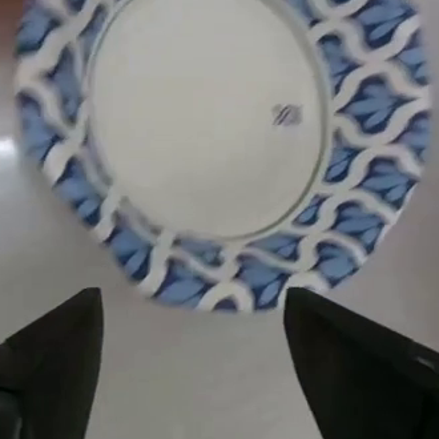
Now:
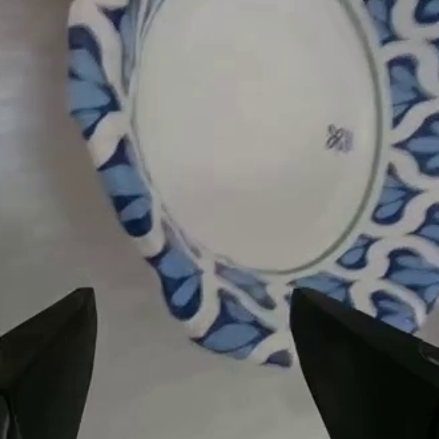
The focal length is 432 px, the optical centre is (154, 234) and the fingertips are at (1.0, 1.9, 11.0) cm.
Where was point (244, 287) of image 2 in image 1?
[198, 253]
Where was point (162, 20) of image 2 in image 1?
[107, 54]
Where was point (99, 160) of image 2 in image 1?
[52, 179]
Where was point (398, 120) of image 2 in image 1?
[337, 89]
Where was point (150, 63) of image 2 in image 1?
[104, 89]
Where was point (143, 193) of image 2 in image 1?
[90, 195]
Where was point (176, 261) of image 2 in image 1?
[128, 240]
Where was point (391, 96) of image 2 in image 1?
[329, 69]
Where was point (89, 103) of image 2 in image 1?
[40, 139]
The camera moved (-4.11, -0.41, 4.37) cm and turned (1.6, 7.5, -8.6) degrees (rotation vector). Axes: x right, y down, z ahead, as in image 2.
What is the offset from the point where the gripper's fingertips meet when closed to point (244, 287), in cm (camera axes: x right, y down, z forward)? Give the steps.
Same point in image 1: (198, 253)
Lens distortion: small
With the camera's turn undone = (198, 253) rotated by (-1.6, -7.5, 8.6) degrees = (137, 267)
Disparity in x = 137 - 244 = -107 px
Pixels from centre = 137 - 154 = -17 px
Depth = (focal length * move right - pixels from centre * move ahead) / disparity = (432 * (-4.11) - (-17) * 4.37) / (-107) = (-1775.52 - (-74.29)) / (-107) = -1701.23 / (-107) = 15.9 cm
Right of the camera = (x - centre x) * depth / focal length = (244 - 154) * 15.9 / 432 = 3.3 cm
Down from the camera = (y - centre y) * depth / focal length = (287 - 234) * 15.9 / 432 = 2.0 cm
From the fingertips = (right, down, depth) - fingertips = (3.3, 2.0, 15.9) - (1.0, 1.9, 11.0) = (2.3, 0.1, 4.9) cm
Between the fingers? no
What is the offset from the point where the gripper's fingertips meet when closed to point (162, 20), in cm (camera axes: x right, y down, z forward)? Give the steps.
Same point in image 1: (107, 54)
Lens distortion: small
With the camera's turn undone = (107, 54) rotated by (-1.6, -7.5, 8.6) degrees = (77, 55)
Disparity in x = 77 - 162 = -85 px
Pixels from centre = 77 - 154 = -77 px
Depth = (focal length * move right - pixels from centre * move ahead) / disparity = (432 * (-4.11) - (-77) * 4.37) / (-85) = (-1775.52 - (-336.49)) / (-85) = -1439.03 / (-85) = 16.9 cm
Right of the camera = (x - centre x) * depth / focal length = (162 - 154) * 16.9 / 432 = 0.3 cm
Down from the camera = (y - centre y) * depth / focal length = (20 - 234) * 16.9 / 432 = -8.4 cm
From the fingertips = (right, down, depth) - fingertips = (0.3, -8.4, 16.9) - (1.0, 1.9, 11.0) = (-0.7, -10.3, 5.9) cm
Between the fingers? no
